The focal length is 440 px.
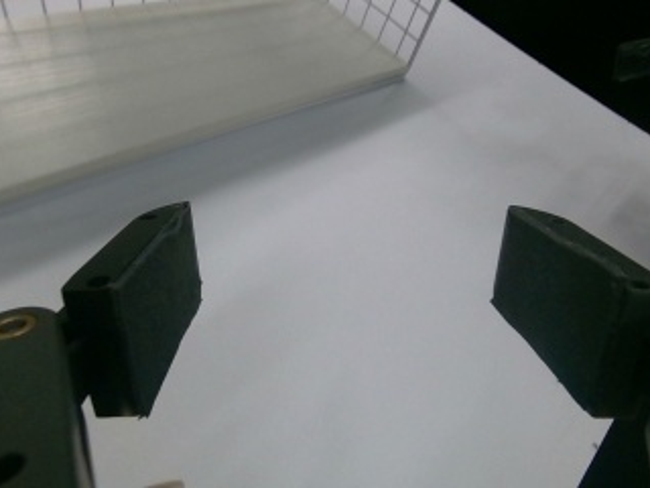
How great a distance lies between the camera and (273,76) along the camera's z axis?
13.78 inches

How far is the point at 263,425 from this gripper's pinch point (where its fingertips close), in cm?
13.0

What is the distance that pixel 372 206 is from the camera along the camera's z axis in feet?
1.018

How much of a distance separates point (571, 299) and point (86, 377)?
8.9 centimetres

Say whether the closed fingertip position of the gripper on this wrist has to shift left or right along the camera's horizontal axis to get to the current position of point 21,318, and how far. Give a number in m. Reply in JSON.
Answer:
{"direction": "left", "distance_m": 0.052}

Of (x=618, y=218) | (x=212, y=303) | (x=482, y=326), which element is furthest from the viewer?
(x=618, y=218)

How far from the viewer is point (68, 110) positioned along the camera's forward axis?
0.268 meters

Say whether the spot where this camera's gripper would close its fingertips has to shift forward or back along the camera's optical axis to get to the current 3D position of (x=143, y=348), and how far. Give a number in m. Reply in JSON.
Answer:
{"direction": "back", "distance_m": 0.030}

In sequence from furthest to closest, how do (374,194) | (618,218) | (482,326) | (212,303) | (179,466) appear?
(618,218) > (374,194) > (482,326) > (212,303) > (179,466)

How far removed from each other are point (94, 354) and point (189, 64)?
30.7cm

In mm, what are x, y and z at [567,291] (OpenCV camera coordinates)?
(47, 9, 86)

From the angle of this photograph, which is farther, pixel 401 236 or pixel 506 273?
pixel 401 236

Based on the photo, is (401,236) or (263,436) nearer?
(263,436)

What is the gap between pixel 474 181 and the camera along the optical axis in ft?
1.188

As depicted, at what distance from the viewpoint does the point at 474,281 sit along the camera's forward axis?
0.293 m

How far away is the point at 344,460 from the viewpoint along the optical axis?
200mm

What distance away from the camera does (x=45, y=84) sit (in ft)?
0.907

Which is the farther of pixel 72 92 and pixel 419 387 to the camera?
pixel 72 92

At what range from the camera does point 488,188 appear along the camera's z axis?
0.362 meters

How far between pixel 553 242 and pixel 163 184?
0.236 m

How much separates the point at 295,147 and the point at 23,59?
7.38 inches

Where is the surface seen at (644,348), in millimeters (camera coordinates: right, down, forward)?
(55, 18, 76)

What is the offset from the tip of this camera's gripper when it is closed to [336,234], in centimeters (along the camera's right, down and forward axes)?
(0.4, -0.1, 17.7)

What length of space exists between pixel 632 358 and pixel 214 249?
0.211 metres

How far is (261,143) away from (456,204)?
0.503 ft

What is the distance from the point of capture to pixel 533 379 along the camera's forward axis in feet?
0.847

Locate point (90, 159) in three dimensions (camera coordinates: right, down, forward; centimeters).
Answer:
(-13.5, -4.8, 25.0)
